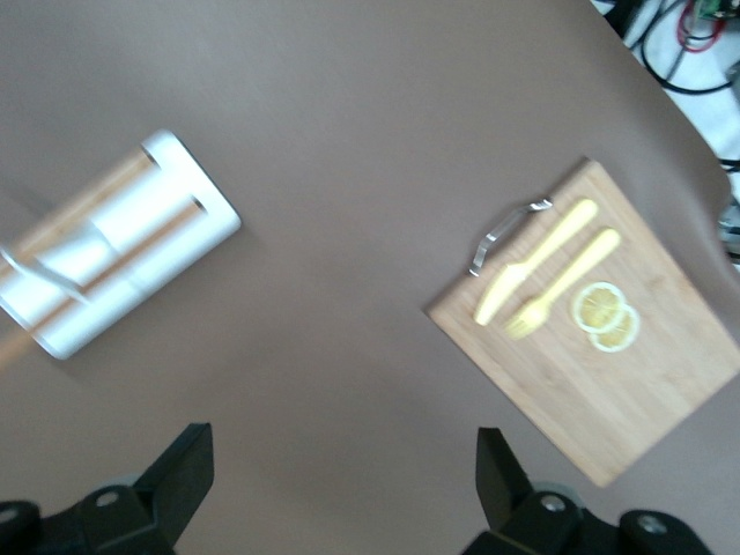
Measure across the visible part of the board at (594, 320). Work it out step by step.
Real span ≈ 24.2 cm
Endpoints: (507, 395), (670, 256)
Span in pixels = sqrt((670 - 507)^2 + (395 - 256)^2) = 214 px
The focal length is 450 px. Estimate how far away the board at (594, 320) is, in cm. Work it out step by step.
Distance from the camera = focal length * real span / span in pixels = 450 * 24.2 / 214 = 50.9 cm
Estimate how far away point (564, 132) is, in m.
0.47
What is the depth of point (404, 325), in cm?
49.5
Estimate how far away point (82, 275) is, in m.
0.36
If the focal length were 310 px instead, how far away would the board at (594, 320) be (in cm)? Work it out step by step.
Distance from the camera = focal length * real span / span in pixels = 310 * 24.2 / 214 = 35.1 cm
